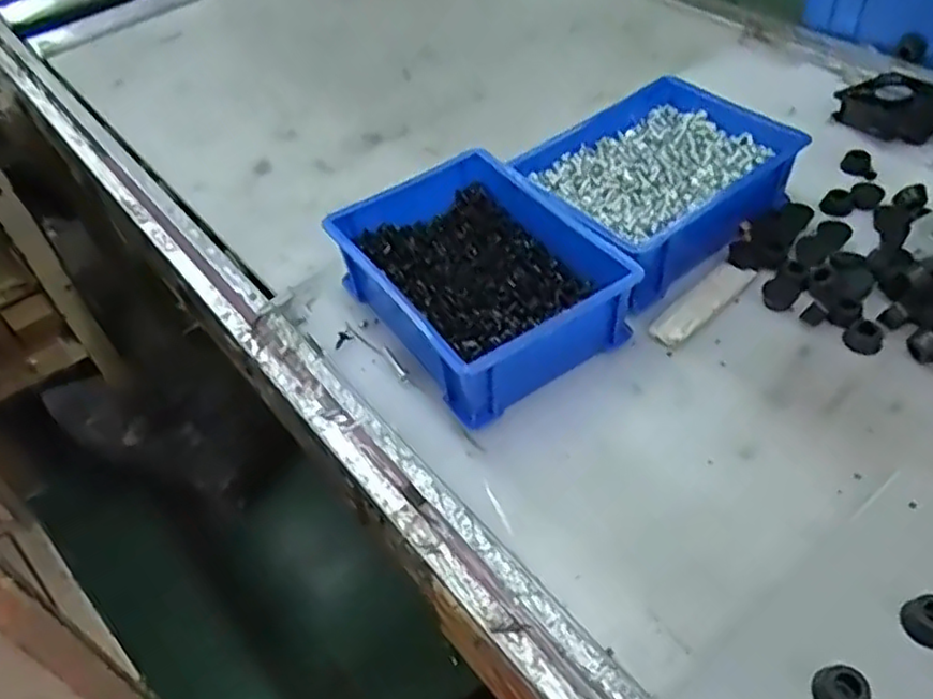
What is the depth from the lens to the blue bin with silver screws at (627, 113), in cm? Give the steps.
Edge pixels: (511, 164), (810, 138)
Actual span across the view ≈ 24.0 cm
Apparent span = √((810 - 511)² + (164 - 138)²) = 300 px
Focal length ≈ 760 px
Depth = focal length × actual span / apparent span = 760 × 24.0 / 300 = 60.8 cm
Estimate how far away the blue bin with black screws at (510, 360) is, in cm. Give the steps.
Edge pixels: (404, 182), (568, 371)
Actual span across the view ≈ 18.3 cm
Apparent span = √((568 - 404)² + (371 - 182)²) = 250 px
Depth = focal length × actual span / apparent span = 760 × 18.3 / 250 = 55.6 cm
